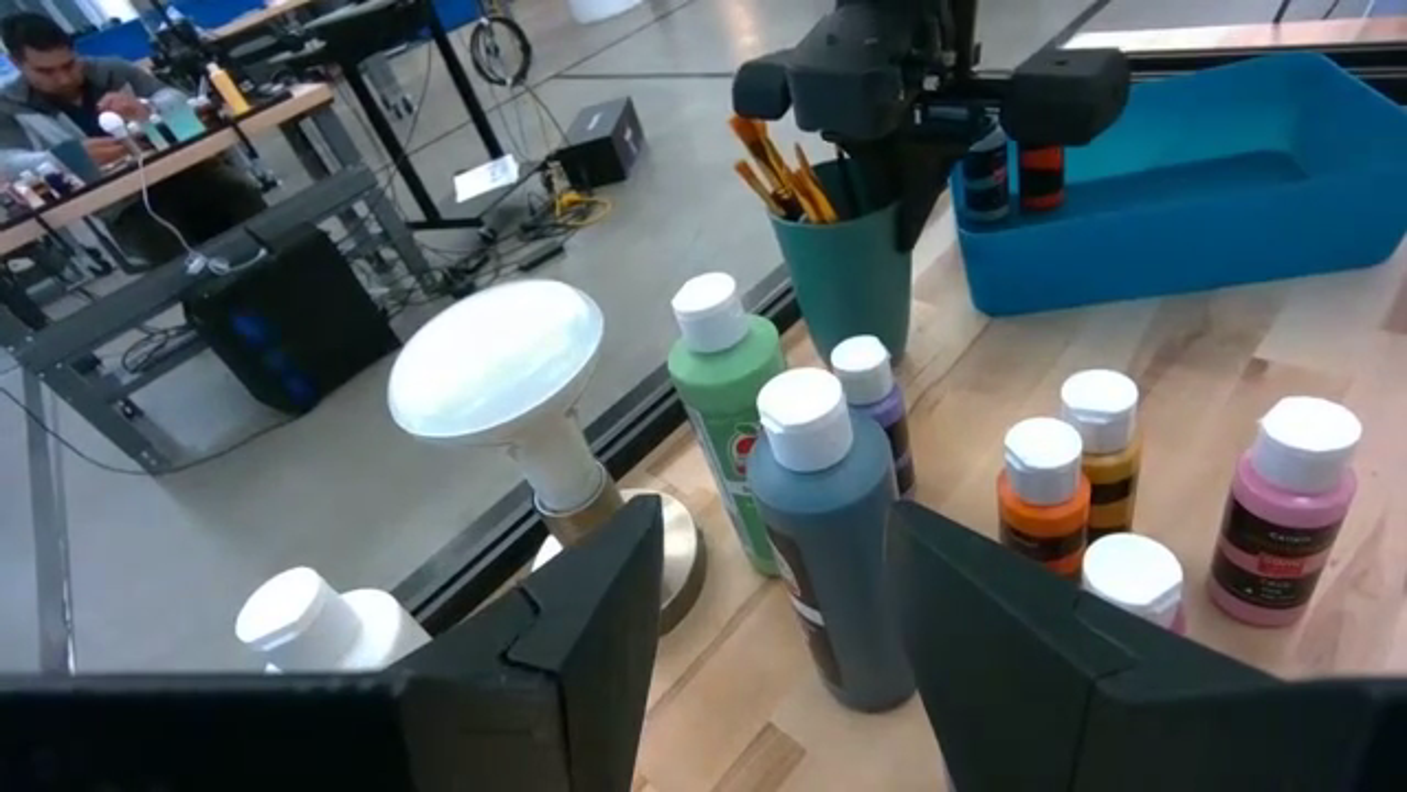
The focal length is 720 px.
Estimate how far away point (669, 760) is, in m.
0.315
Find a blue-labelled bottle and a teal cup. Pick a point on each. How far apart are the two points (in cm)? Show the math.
Blue-labelled bottle: at (823, 463), depth: about 22.5 cm
Teal cup: at (847, 262), depth: about 39.6 cm
Offset in the image plane: about 10.5 cm
Depth offset = 39.6 - 22.5 = 17.1 cm
Straight-line distance = sqrt(offset in the image plane^2 + depth offset^2) = sqrt(10.5^2 + 17.1^2) = 20.1 cm
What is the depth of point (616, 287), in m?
2.496
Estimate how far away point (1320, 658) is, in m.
0.271
